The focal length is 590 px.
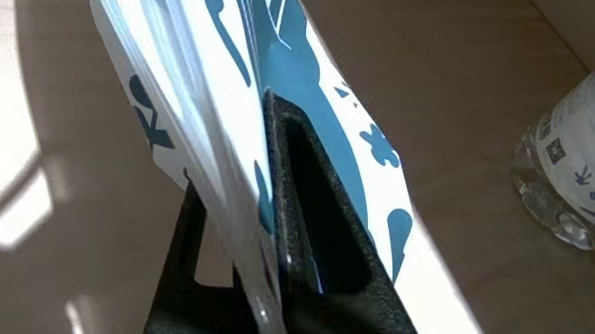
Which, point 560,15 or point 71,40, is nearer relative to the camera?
point 71,40

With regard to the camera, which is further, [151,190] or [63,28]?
[63,28]

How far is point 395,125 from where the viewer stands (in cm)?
29.7

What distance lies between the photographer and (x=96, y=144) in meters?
0.242

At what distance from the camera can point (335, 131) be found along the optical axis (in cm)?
13.3

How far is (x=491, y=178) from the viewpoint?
0.298 m

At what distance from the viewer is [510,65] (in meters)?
0.343

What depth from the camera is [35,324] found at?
0.202m

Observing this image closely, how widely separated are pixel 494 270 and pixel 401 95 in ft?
0.310

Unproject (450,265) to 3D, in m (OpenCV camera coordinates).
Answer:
(0.064, 0.042, 0.267)

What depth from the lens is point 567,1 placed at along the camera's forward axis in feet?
1.175

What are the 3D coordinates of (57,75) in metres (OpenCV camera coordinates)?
(-0.109, -0.042, 0.253)

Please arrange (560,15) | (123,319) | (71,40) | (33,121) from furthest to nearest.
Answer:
(560,15)
(71,40)
(33,121)
(123,319)

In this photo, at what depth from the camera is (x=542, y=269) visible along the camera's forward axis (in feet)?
0.921

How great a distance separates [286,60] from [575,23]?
28.3 cm

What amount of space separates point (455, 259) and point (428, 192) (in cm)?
3.2

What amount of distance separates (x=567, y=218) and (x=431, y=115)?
0.075m

